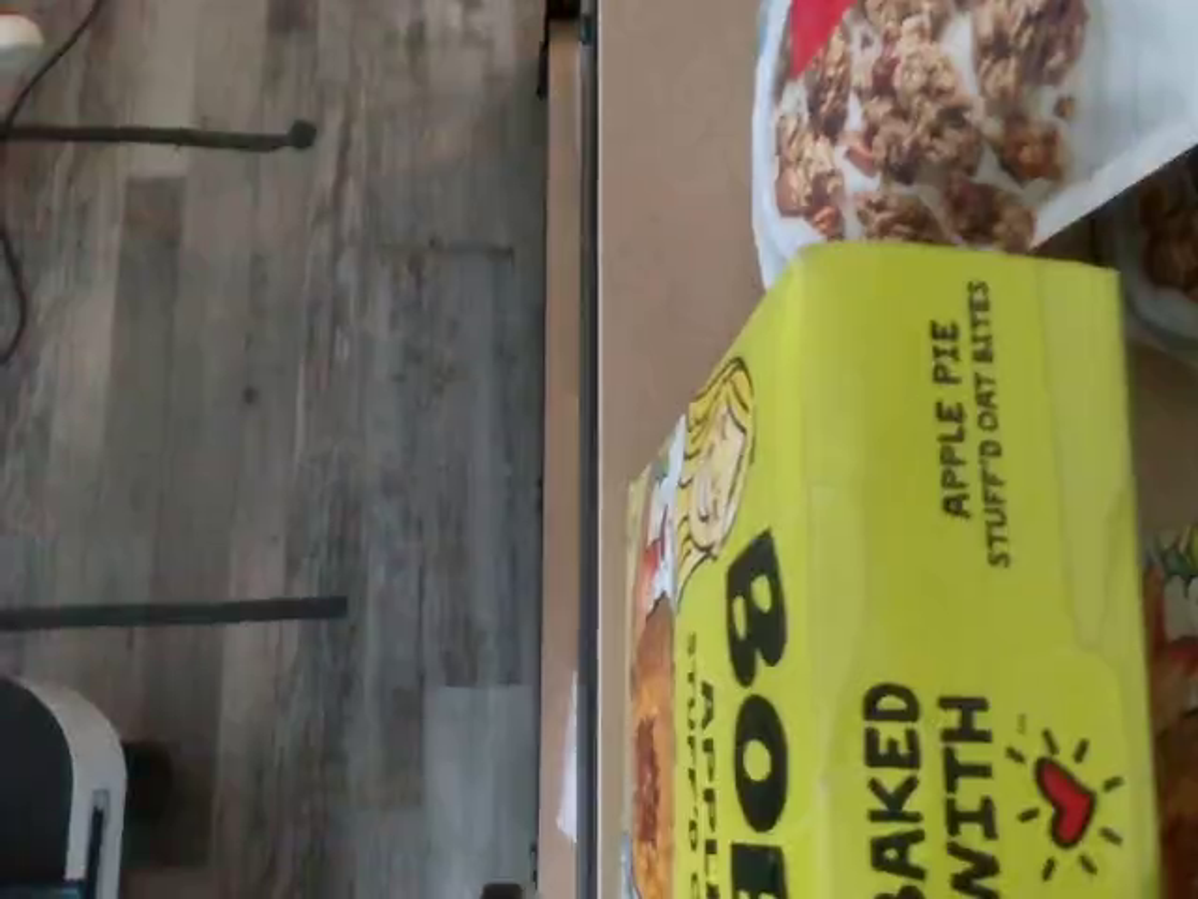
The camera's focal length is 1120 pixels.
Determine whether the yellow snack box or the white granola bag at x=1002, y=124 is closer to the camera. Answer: yellow snack box
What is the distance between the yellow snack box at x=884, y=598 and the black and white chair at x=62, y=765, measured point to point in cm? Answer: 62.5
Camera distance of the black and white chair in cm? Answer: 64.4
